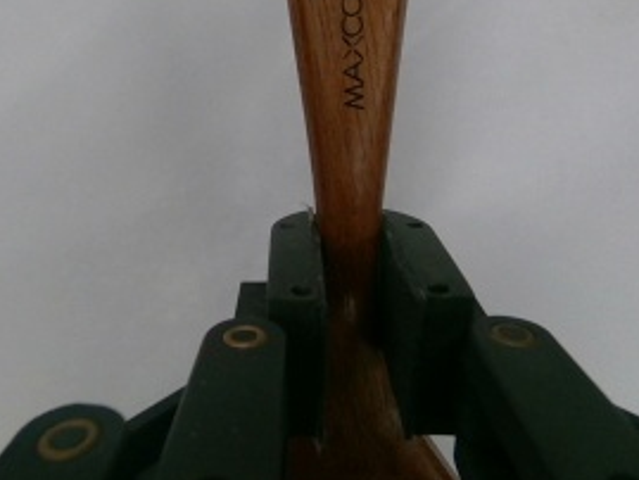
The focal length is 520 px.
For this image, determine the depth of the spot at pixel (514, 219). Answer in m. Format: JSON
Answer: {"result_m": 0.151}
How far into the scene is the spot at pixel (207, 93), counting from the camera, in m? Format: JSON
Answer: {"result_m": 0.148}
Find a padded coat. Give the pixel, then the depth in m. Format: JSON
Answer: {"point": null, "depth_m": null}
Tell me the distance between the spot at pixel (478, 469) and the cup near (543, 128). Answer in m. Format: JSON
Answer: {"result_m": null}
